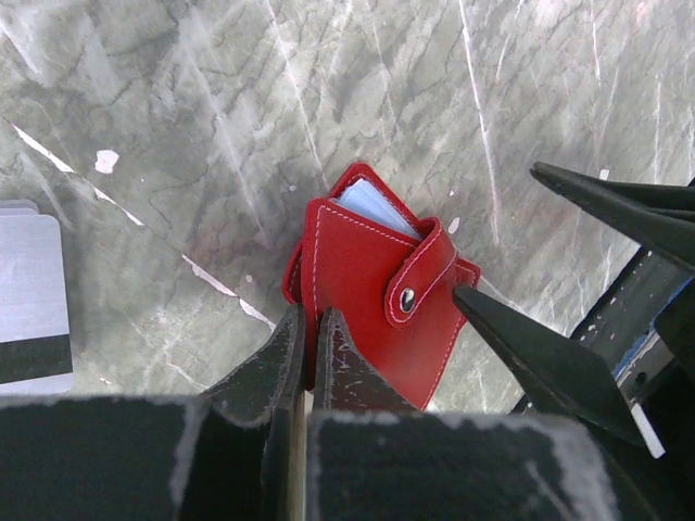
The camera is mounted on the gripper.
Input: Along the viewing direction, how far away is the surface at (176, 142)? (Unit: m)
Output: 0.144 m.
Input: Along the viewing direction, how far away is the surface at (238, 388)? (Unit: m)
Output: 0.082 m.
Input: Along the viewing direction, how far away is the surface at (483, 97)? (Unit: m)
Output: 0.199 m.
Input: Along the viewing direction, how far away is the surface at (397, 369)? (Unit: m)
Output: 0.189 m.
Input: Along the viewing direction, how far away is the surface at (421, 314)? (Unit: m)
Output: 0.192 m.
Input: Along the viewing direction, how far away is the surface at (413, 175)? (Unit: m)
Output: 0.193 m.
